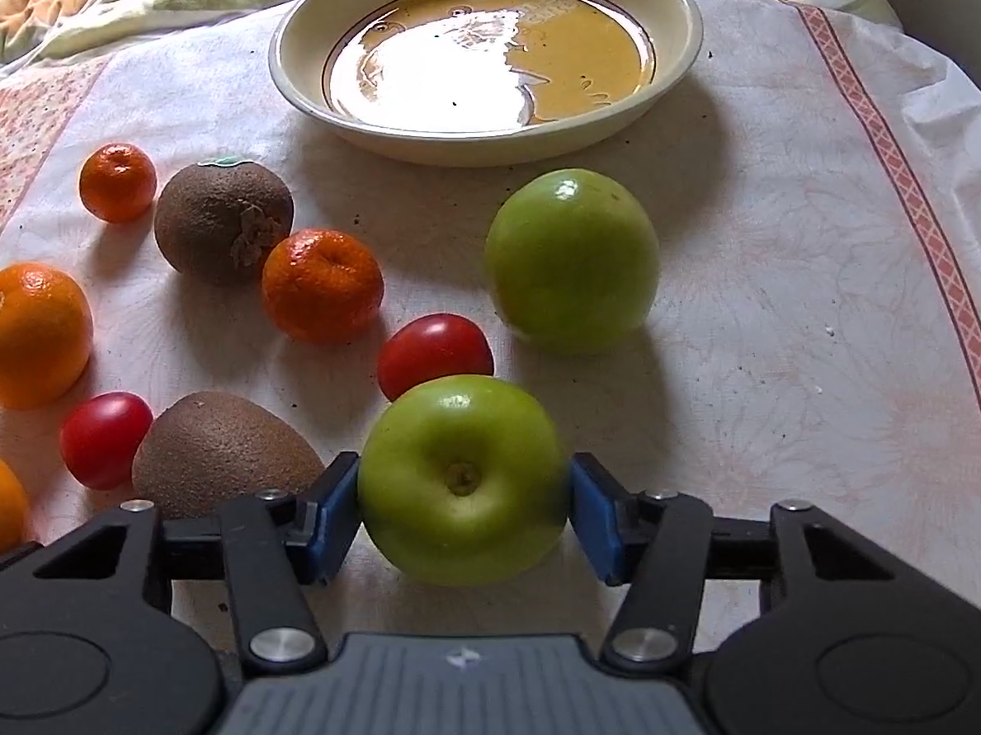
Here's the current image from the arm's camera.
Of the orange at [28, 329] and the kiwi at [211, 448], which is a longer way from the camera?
The orange
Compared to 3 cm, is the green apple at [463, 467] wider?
Yes
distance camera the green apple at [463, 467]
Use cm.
Approx. 12.2 cm
